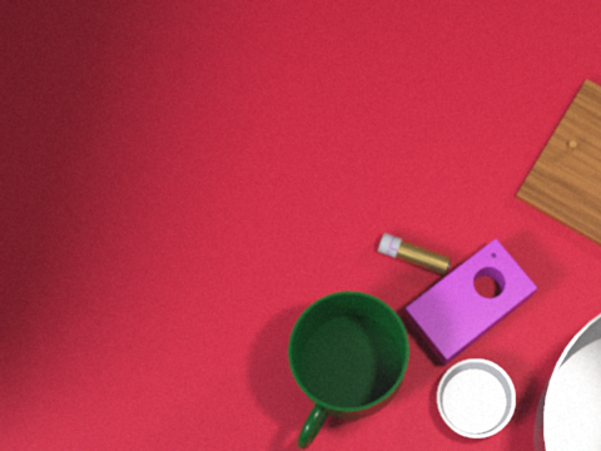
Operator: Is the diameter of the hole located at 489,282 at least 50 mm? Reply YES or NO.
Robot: NO
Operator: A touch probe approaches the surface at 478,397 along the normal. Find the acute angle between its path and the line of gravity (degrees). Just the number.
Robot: 0
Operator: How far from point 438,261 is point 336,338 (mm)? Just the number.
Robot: 116
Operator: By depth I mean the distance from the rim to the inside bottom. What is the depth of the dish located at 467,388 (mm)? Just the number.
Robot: 23
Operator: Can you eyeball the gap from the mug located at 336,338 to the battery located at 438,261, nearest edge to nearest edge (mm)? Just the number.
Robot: 57
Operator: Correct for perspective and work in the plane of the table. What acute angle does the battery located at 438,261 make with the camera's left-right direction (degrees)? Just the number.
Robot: 22
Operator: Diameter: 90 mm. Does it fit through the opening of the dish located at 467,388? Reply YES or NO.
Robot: NO
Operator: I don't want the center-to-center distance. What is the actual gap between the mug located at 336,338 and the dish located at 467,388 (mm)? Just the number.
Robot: 32
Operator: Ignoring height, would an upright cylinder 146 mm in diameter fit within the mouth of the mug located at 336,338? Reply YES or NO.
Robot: NO
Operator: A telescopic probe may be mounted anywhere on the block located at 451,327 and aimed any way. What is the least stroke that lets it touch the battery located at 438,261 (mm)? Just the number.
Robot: 6
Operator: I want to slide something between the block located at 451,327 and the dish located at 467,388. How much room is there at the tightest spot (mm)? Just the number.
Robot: 7
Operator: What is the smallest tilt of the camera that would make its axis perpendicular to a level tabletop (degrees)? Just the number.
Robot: 17
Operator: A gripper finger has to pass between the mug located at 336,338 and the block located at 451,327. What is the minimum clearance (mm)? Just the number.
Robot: 16
